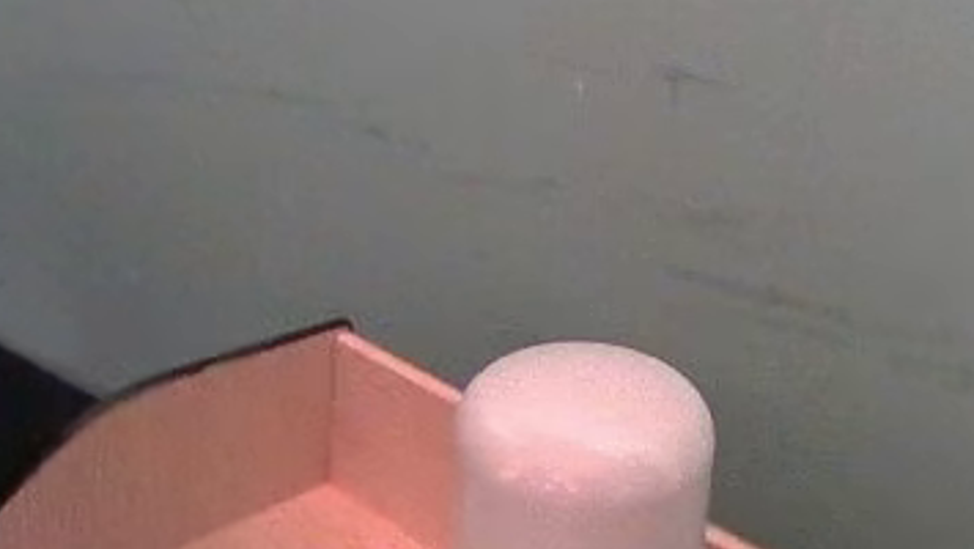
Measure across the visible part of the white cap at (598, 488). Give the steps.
Physical size ≈ 3.1 cm
Opposite edges: (463, 485), (710, 491)
Size in pixels = √((710 - 463)² + (491 - 485)²) = 247 px
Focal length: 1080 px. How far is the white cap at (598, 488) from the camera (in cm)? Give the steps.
Distance = focal length · physical size / size in pixels = 1080 · 3.1 / 247 = 13.6 cm
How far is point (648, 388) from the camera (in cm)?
13.8
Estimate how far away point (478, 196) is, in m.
0.382
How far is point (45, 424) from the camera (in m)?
0.525
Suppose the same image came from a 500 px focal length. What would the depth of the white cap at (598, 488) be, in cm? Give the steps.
Distance = focal length · physical size / size in pixels = 500 · 3.1 / 247 = 6.3 cm
